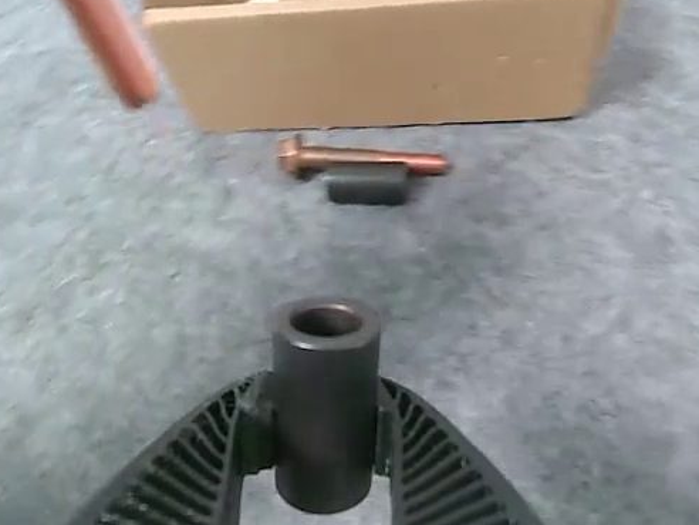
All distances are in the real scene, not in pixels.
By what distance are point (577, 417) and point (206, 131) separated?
216mm

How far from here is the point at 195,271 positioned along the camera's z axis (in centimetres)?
28.1

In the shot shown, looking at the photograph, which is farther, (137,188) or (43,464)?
(137,188)

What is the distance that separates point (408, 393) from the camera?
0.122 meters

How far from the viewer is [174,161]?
31.5cm

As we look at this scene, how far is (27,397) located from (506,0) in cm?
24.2

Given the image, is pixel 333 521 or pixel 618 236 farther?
pixel 618 236

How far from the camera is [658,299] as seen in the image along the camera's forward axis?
9.55 inches

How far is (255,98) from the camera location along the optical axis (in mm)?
299

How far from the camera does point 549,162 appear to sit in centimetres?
28.4

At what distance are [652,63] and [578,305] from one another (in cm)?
13.7

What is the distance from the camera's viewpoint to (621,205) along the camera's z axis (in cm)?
26.7

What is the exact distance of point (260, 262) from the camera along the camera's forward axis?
0.278 metres

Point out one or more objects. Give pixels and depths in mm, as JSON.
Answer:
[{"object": "upright black sleeve", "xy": [326, 373], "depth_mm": 110}]

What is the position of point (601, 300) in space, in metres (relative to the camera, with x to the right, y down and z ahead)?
(0.097, 0.015, 0.246)

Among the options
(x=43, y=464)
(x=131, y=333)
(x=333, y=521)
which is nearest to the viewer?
(x=333, y=521)

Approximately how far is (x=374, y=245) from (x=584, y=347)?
9.4 centimetres

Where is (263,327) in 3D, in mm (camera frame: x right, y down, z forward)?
(-35, 27, 262)
